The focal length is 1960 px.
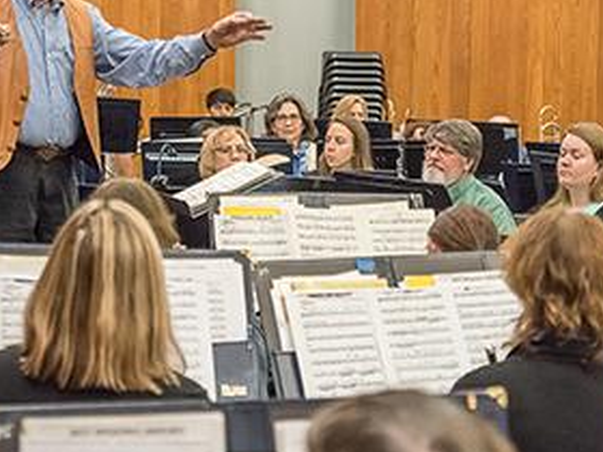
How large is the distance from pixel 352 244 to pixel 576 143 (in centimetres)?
195

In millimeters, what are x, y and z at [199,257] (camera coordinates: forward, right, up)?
(4847, -251, -77)

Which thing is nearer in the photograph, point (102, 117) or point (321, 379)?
point (321, 379)

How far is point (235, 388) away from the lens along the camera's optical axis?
15.6ft

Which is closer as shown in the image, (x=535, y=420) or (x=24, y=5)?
(x=535, y=420)

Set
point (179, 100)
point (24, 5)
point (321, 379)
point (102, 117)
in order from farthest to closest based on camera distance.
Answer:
1. point (179, 100)
2. point (102, 117)
3. point (24, 5)
4. point (321, 379)

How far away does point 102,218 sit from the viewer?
351cm

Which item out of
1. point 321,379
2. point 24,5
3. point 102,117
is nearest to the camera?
point 321,379

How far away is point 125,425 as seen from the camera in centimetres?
277

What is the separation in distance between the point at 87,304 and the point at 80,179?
5.51 metres

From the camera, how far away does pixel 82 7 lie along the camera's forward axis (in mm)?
7068

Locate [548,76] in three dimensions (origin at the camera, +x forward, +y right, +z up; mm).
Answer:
(15812, 1998, 1215)

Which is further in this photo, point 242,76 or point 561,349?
point 242,76

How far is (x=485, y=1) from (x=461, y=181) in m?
7.40

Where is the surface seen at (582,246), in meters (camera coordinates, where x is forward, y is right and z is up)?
(4.04, 0.58, -0.04)

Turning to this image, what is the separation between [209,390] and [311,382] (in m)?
0.29

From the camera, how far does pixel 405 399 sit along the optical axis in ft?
6.77

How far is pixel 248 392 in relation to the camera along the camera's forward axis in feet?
15.6

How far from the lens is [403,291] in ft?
15.6

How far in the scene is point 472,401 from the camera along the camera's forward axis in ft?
9.76

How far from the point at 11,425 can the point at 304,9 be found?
13450 millimetres

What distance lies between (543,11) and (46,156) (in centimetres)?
951

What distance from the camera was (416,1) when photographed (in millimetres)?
15754
